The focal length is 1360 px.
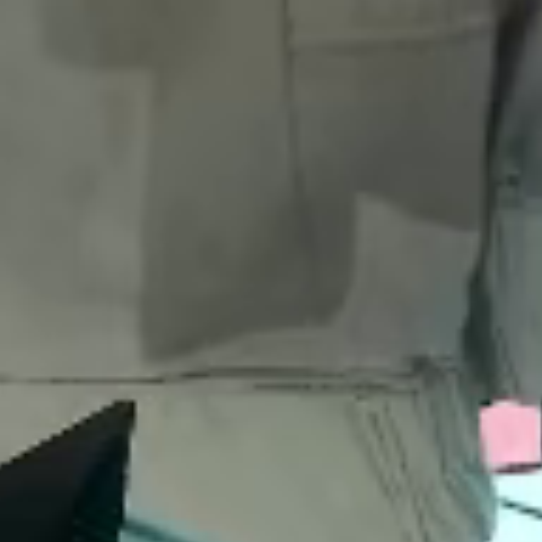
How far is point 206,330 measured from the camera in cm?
17.2

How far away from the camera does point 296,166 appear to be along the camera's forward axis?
0.153 metres

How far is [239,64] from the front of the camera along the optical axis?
151 mm

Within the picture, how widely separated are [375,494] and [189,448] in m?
0.027

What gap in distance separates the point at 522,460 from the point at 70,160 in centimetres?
10.9

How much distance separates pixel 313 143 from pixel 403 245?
0.016 metres

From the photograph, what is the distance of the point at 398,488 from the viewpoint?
17.5cm

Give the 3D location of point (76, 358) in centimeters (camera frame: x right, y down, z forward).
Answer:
(-2.6, 1.2, 18.5)

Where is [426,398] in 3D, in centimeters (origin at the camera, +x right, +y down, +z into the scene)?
(1.9, 1.5, 16.4)

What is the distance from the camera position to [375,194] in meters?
0.152

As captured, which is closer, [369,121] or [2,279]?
[369,121]

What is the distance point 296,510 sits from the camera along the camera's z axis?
18.5 cm

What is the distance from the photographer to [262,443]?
17.9cm

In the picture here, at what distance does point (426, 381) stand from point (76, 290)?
48 mm

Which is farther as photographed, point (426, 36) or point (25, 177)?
point (25, 177)

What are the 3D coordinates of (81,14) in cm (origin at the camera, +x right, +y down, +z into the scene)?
(-2.2, -3.0, 15.8)

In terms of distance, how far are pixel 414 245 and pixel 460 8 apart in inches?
1.17

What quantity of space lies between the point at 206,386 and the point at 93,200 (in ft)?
0.092

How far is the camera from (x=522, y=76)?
14.5 cm

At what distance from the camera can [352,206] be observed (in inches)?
6.05
